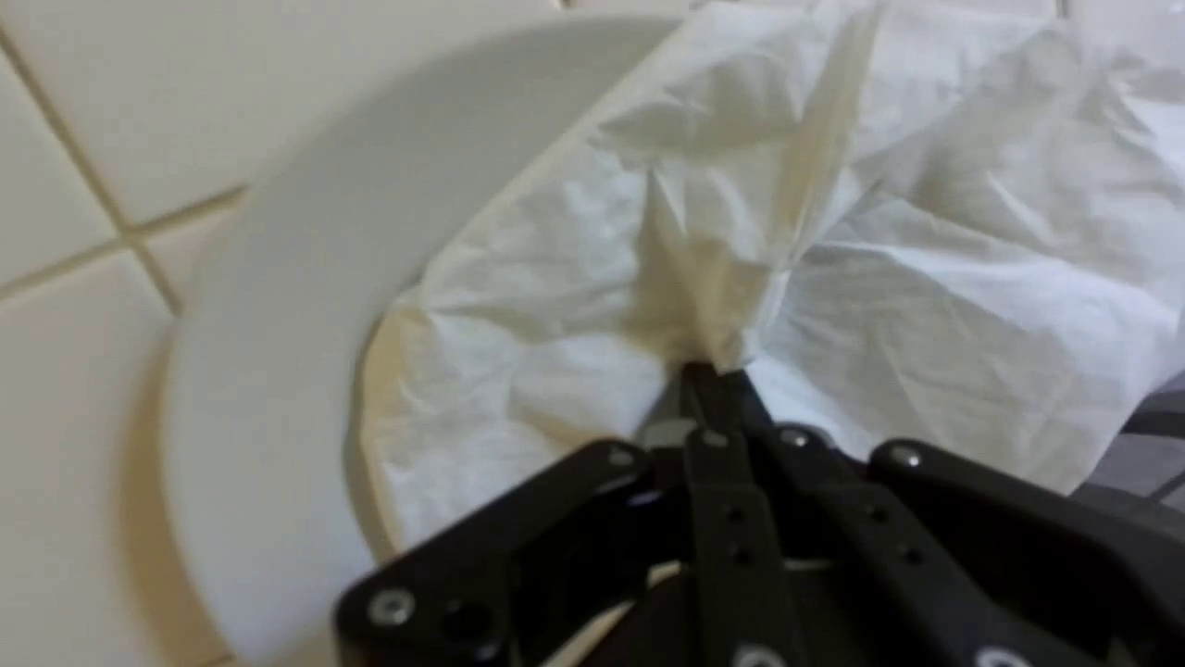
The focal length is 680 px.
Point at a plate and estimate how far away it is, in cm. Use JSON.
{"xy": [347, 219], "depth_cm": 15.5}
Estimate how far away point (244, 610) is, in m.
0.168
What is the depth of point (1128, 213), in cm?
17.1
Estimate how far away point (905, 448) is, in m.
0.122
